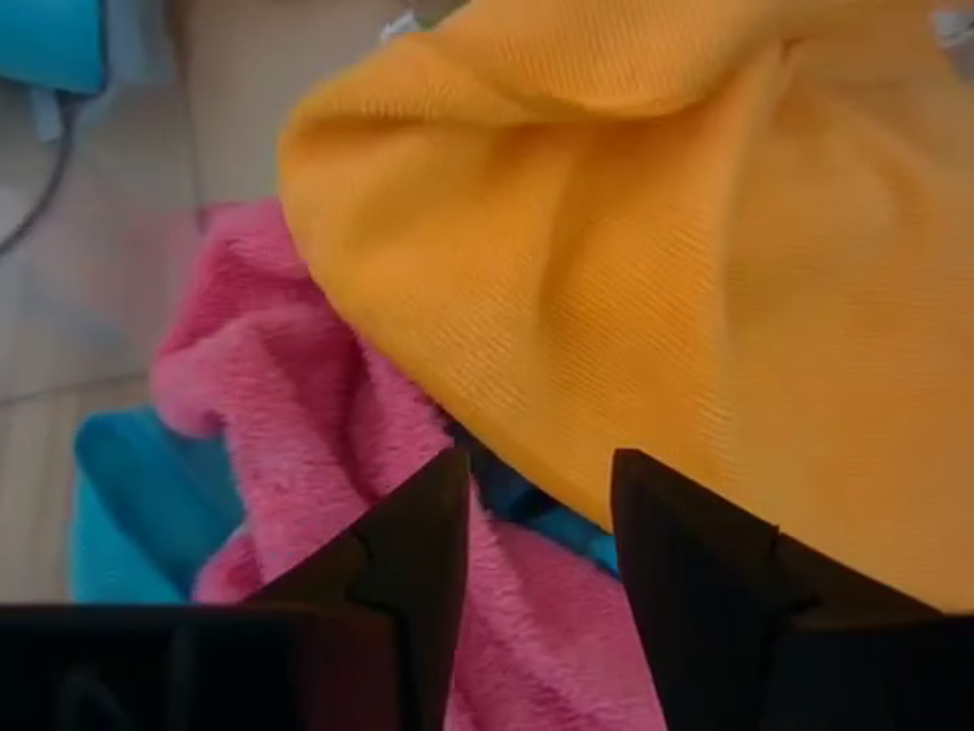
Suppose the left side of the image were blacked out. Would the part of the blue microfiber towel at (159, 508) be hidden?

Yes.

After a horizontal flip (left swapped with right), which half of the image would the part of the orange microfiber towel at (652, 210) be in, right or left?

Left.

